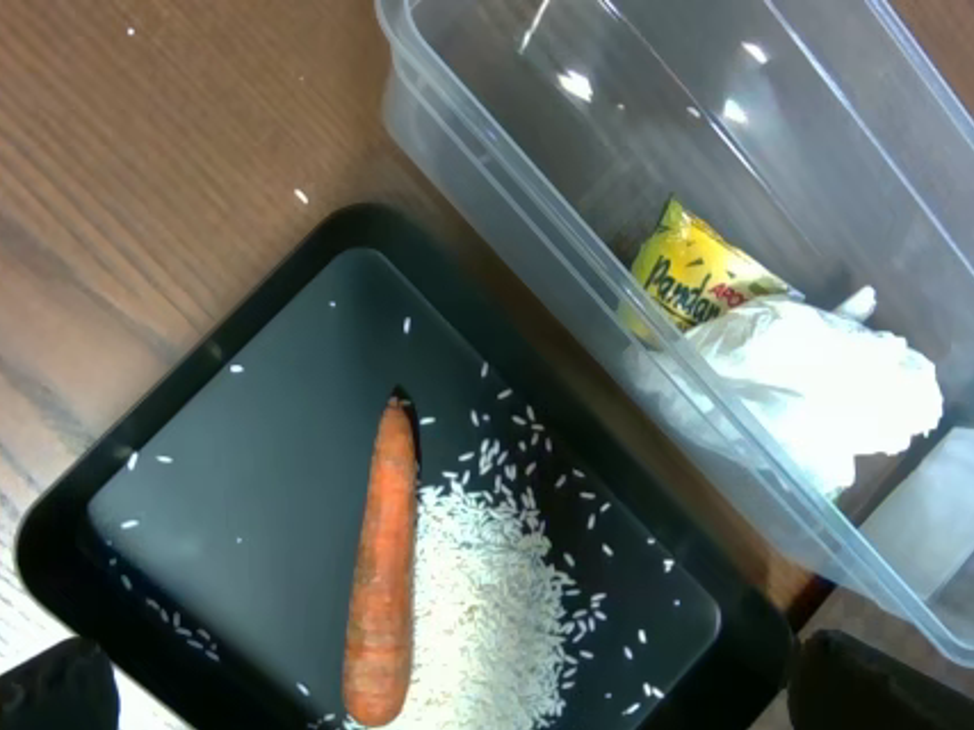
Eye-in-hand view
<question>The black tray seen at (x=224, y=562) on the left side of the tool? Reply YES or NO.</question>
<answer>YES</answer>
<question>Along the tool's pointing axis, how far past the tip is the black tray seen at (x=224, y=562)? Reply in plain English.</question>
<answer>Counting only the direction the gripper points, the black tray seen at (x=224, y=562) is ahead of the jaw tips by 6.7 inches.</answer>
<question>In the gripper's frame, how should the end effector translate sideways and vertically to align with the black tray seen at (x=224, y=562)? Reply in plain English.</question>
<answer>Aligning the claw with the black tray seen at (x=224, y=562) in the gripper's frame takes 3.5 inches left and 4.5 inches down.</answer>
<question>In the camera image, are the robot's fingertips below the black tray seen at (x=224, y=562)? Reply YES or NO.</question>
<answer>YES.</answer>
